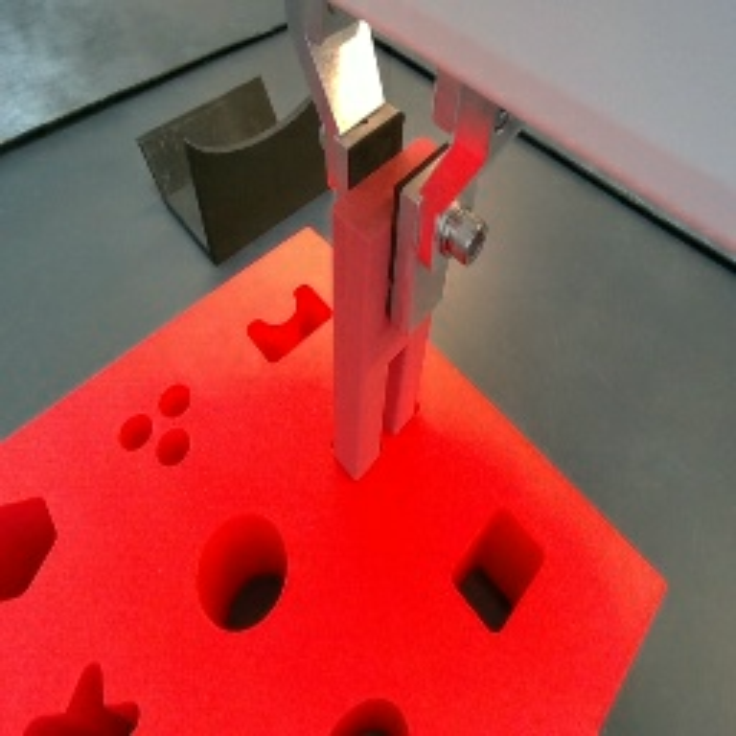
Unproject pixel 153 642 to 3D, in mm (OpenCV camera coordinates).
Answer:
(-75, 74, 163)

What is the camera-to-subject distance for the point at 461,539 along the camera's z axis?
183mm

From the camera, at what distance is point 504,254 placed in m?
0.344

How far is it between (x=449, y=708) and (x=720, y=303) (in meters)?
0.309

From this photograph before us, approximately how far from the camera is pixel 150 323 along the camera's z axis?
0.308m

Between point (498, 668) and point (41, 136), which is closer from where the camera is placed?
point (498, 668)

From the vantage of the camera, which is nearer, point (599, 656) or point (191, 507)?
point (599, 656)

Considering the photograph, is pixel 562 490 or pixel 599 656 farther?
pixel 562 490

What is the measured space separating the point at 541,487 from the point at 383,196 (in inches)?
4.88

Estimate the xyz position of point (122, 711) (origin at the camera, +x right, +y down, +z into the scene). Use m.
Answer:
(-0.082, 0.089, 0.155)

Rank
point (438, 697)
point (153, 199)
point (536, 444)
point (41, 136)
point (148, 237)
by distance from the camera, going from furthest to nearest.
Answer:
1. point (41, 136)
2. point (153, 199)
3. point (148, 237)
4. point (536, 444)
5. point (438, 697)

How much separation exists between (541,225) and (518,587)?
0.239m

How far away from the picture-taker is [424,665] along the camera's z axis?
0.525 feet

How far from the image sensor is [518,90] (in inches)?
2.68

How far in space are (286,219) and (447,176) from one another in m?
0.277

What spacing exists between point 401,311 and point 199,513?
11.0 cm

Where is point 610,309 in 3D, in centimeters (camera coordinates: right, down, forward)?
(17.8, -3.3, 31.7)

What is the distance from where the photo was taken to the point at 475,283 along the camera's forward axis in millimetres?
329

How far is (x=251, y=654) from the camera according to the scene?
161mm

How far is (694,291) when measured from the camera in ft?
1.068

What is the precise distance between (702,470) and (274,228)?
0.312 metres

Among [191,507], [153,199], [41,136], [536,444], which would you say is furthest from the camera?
[41,136]

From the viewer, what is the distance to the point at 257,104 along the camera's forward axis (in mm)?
401
